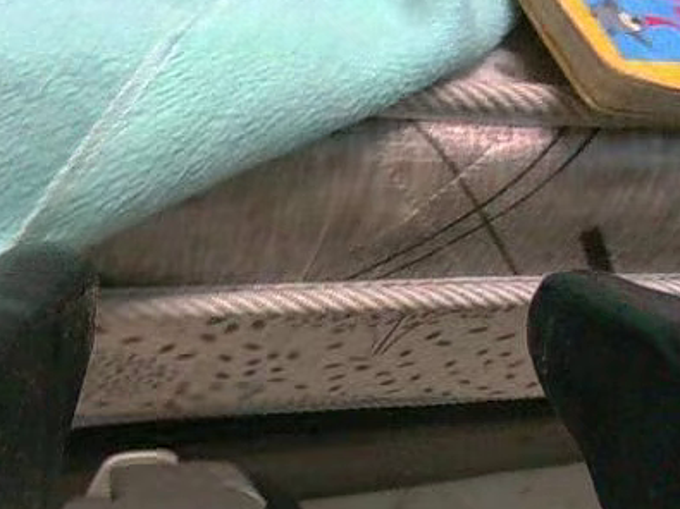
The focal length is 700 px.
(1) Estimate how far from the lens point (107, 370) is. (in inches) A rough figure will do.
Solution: About 10 inches.
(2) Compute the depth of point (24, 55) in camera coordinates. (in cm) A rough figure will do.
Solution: Close to 14 centimeters.
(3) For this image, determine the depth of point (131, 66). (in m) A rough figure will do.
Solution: Looks like 0.15 meters.
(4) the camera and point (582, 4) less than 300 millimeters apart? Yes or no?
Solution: Yes
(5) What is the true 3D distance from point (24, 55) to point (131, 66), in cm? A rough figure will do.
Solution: The distance is about 2 centimeters.
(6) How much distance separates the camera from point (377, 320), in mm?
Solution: Its depth is about 252 millimeters.
